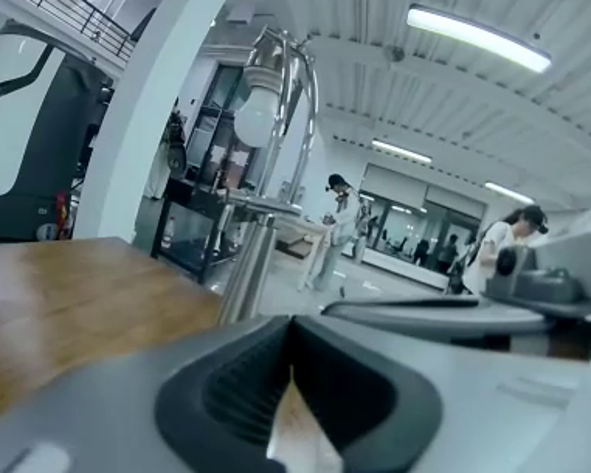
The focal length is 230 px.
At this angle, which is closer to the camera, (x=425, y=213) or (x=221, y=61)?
(x=425, y=213)

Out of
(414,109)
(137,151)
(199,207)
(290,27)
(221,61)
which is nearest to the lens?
(137,151)

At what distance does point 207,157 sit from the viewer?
18.385 feet

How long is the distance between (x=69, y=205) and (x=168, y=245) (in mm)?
683

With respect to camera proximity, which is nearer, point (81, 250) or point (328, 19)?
point (81, 250)

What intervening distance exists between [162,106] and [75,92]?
0.497 meters

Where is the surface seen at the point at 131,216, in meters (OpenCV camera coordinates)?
(-0.815, -0.079, 1.010)

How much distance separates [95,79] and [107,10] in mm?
5238

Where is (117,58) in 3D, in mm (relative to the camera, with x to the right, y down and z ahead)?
(-4130, -3981, 3571)

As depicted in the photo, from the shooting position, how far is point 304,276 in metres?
2.682

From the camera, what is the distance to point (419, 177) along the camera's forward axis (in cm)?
399.5

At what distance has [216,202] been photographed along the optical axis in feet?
4.247

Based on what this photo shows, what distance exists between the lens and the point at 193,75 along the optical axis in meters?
5.288

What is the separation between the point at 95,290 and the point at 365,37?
2.744 metres

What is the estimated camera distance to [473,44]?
1091 millimetres

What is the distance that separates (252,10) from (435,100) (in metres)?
4.259

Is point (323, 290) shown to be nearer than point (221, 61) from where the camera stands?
Yes

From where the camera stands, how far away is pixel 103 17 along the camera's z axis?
2.662 m

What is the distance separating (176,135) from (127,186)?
2.208 meters

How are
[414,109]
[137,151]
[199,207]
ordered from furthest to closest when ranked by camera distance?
[414,109], [199,207], [137,151]

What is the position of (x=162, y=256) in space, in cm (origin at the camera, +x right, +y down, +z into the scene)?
(-90.8, 15.9, 147.7)

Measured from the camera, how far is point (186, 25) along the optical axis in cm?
76.7

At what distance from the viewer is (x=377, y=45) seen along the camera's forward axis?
184.4 centimetres
